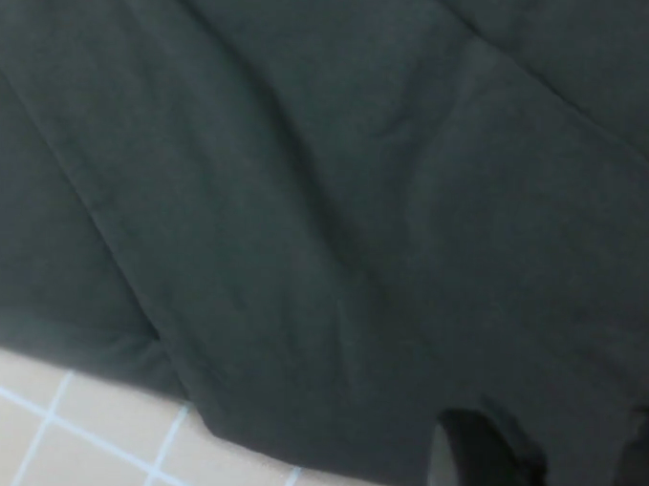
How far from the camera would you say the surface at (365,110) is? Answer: 13.6 inches
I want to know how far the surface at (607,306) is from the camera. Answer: 12.7 inches
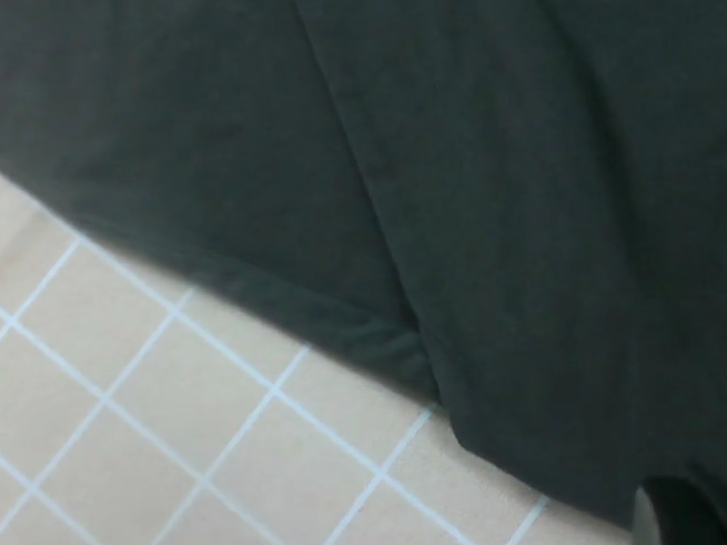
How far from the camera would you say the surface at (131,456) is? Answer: 14.3 inches
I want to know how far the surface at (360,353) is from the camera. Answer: 13.9 inches
